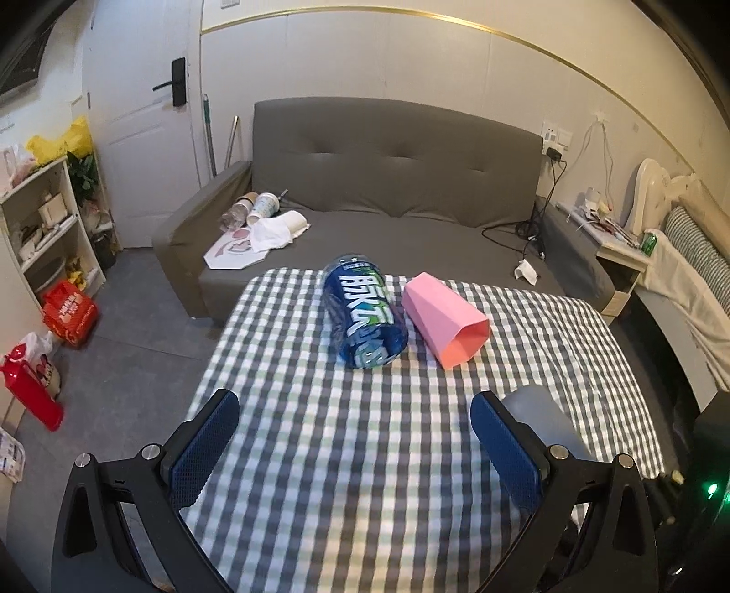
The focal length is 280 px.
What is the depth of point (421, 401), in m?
0.25
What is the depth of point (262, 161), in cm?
94.7
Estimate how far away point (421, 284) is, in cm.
30.2
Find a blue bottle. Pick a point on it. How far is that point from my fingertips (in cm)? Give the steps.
Where the fingertips would meet: pixel (354, 385), depth ≈ 13.1 cm
Blue bottle: pixel (368, 330), depth ≈ 23.4 cm
Ahead = object depth − fingertip depth = 23.4 − 13.1 = 10.3 cm
Right of the fingertips ≈ 1.2 cm
Down from the fingertips ≈ -2.0 cm
Straight-line distance = √(ahead² + right² + down²) = √(10.3² + 1.2² + (-2.0)²) = 10.6 cm
